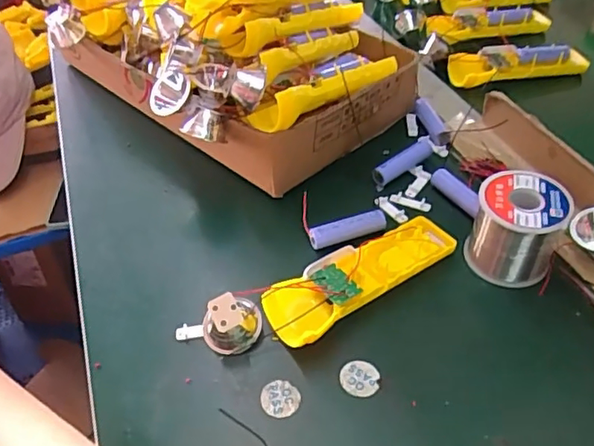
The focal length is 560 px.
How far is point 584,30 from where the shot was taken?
3.098 ft

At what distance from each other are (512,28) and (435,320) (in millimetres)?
489

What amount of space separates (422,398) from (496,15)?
57.4cm

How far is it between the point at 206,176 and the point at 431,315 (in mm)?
268

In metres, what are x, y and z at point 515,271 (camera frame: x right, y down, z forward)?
(0.170, 0.037, 0.438)

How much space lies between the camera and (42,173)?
0.84m

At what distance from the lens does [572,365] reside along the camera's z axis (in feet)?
1.26

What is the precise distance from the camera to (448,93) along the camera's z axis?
0.64m

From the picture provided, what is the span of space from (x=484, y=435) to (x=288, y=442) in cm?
12.4

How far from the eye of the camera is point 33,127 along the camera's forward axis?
828 mm

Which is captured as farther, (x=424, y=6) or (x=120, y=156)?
(x=424, y=6)

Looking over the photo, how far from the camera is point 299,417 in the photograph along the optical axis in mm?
372

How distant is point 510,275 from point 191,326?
0.25 m

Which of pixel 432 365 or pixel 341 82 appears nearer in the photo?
pixel 432 365

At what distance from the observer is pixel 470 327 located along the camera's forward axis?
41.0 centimetres

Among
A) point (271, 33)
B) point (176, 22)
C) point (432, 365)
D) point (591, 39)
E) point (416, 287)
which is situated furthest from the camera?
point (591, 39)

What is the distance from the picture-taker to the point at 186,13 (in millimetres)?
497

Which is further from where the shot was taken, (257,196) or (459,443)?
(257,196)

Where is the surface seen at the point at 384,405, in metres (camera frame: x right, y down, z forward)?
(0.059, 0.122, 0.374)

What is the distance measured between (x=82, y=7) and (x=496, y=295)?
594mm

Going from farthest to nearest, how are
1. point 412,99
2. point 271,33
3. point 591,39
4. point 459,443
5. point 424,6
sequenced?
point 591,39 > point 424,6 > point 412,99 > point 271,33 > point 459,443

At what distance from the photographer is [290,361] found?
0.40 metres

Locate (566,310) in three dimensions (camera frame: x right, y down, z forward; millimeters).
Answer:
(201, 65, 421)
